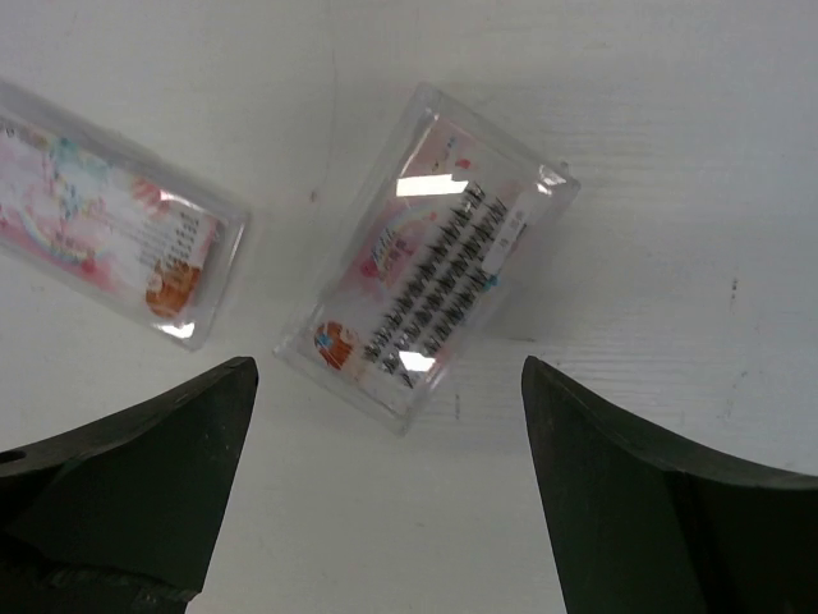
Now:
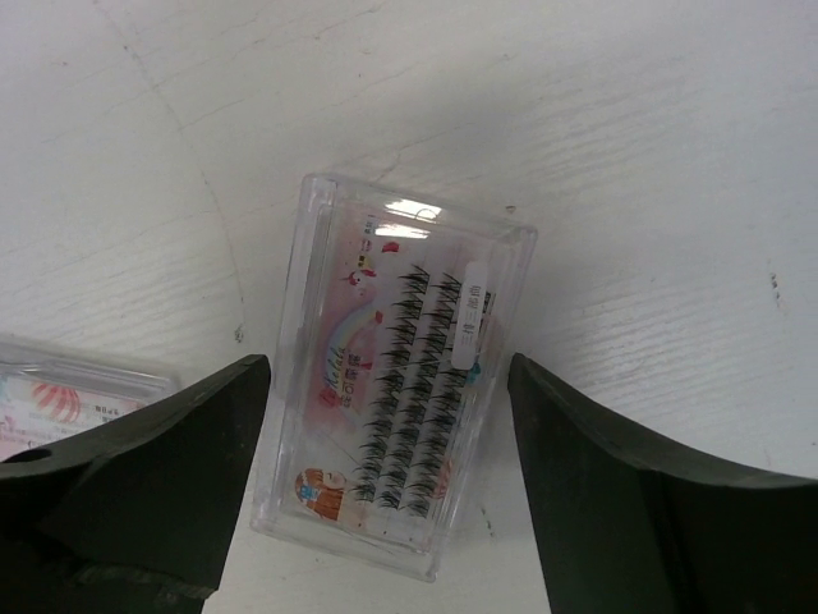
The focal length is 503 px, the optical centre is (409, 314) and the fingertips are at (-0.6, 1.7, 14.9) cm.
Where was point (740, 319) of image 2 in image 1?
[701, 305]
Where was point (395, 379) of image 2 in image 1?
[428, 270]
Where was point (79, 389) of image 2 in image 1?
[171, 194]
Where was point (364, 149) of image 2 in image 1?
[471, 78]
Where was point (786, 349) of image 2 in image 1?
[726, 338]
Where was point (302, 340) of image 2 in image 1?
[365, 217]
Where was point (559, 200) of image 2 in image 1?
[603, 170]
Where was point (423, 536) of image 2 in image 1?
[404, 404]
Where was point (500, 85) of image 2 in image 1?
[591, 66]
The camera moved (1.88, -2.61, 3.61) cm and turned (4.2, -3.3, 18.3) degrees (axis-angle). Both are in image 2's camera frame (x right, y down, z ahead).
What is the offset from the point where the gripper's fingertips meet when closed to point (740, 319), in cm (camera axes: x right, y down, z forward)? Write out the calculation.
Match in image 1: (701, 305)
Lens distortion: small
Without the rotation = (701, 305) rotated by (-4.2, 3.3, -18.3) degrees = (726, 243)
Shift in y = 243 - 319 = -76 px
Pixels from centre = 243 - 314 = -71 px
Depth = (focal length * move down - pixels from centre * move ahead) / shift = (503 * (-2.61) - (-71) * 3.61) / (-76) = (-1312.83 - (-256.31)) / (-76) = -1056.52 / (-76) = 13.9 cm
Right of the camera = (x - centre x) * depth / focal length = (740 - 409) * 13.9 / 503 = 9.1 cm
Down from the camera = (y - centre y) * depth / focal length = (319 - 314) * 13.9 / 503 = 0.1 cm
From the fingertips = (right, down, depth) - fingertips = (9.1, 0.1, 13.9) - (-0.6, 1.7, 14.9) = (9.7, -1.6, -1.0) cm
Between the fingers? no
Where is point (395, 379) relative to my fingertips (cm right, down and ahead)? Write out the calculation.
Match in image 1: (428, 270)
Lens distortion: small
Without the rotation = (428, 270) rotated by (-4.2, 3.3, -18.3) degrees = (448, 298)
Shift in y = 298 - 379 = -81 px
Pixels from centre = 298 - 314 = -16 px
Depth = (focal length * move down - pixels from centre * move ahead) / shift = (503 * (-2.61) - (-16) * 3.61) / (-81) = (-1312.83 - (-57.76)) / (-81) = -1255.07 / (-81) = 15.5 cm
Right of the camera = (x - centre x) * depth / focal length = (395 - 409) * 15.5 / 503 = -0.4 cm
Down from the camera = (y - centre y) * depth / focal length = (379 - 314) * 15.5 / 503 = 2.0 cm
From the fingertips = (right, down, depth) - fingertips = (-0.4, 2.0, 15.5) - (-0.6, 1.7, 14.9) = (0.2, 0.3, 0.6) cm
Between the fingers? yes
